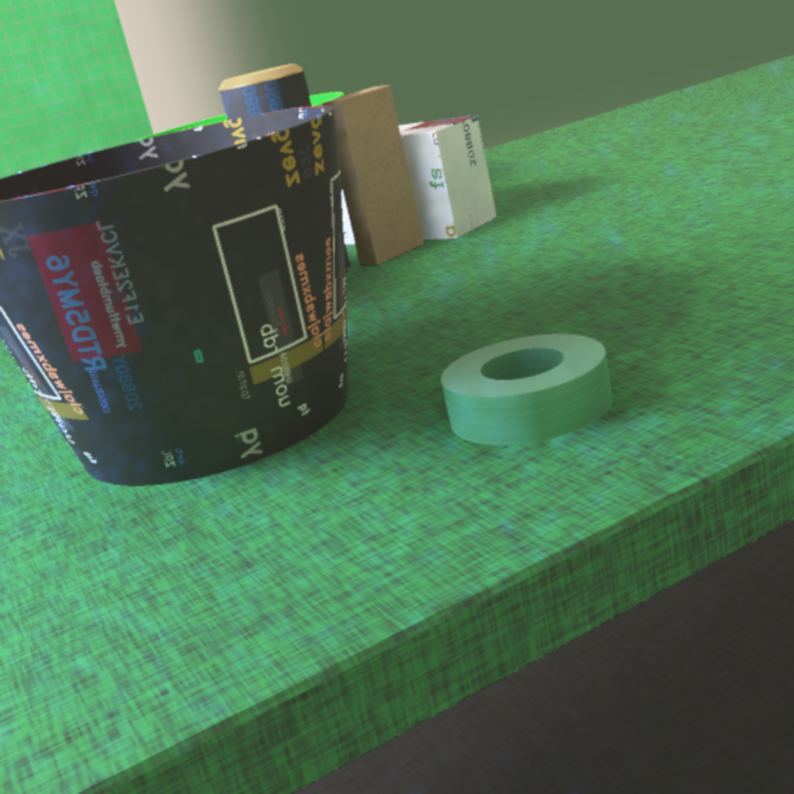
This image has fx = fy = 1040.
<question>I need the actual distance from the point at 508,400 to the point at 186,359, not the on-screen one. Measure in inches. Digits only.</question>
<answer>4.6</answer>
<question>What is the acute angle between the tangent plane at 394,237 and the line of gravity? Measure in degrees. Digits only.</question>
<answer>0</answer>
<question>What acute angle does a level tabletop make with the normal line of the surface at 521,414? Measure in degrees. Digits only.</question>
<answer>0</answer>
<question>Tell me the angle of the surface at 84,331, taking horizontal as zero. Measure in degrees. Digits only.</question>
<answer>80</answer>
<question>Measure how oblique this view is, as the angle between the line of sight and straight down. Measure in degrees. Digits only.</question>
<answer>70</answer>
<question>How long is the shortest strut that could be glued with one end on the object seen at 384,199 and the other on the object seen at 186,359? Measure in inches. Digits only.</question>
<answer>6.6</answer>
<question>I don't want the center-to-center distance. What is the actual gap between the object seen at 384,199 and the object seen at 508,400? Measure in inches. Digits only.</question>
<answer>10.7</answer>
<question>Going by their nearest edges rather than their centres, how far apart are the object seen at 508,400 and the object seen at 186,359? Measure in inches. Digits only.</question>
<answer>2.0</answer>
